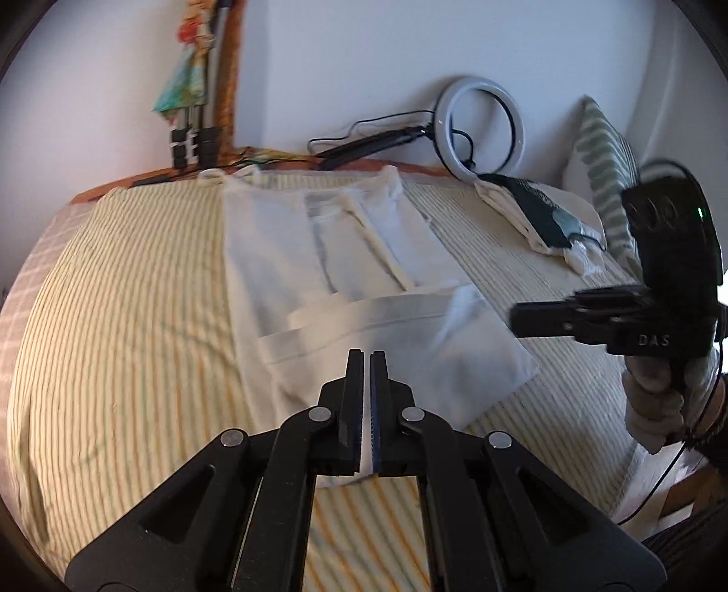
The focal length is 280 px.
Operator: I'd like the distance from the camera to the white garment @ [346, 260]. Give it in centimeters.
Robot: 24.9 centimeters
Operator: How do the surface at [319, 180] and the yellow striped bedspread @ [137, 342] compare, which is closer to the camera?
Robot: the yellow striped bedspread @ [137, 342]
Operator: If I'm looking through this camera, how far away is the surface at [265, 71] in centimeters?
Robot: 32.2 centimeters
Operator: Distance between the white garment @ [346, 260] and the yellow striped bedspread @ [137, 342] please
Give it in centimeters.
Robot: 18.9 centimeters
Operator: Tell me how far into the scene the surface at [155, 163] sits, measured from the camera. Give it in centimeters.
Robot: 34.8 centimeters
